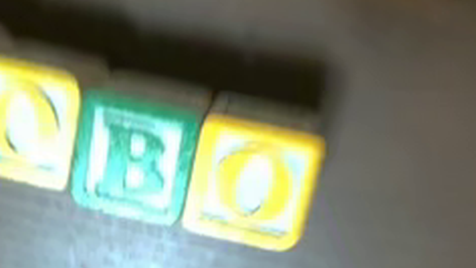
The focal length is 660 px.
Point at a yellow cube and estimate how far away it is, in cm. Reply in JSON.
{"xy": [257, 156], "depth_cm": 16.1}
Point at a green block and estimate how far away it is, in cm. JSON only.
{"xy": [136, 156], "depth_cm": 16.4}
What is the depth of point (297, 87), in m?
0.185
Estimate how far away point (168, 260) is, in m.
0.204
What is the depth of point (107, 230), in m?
0.205
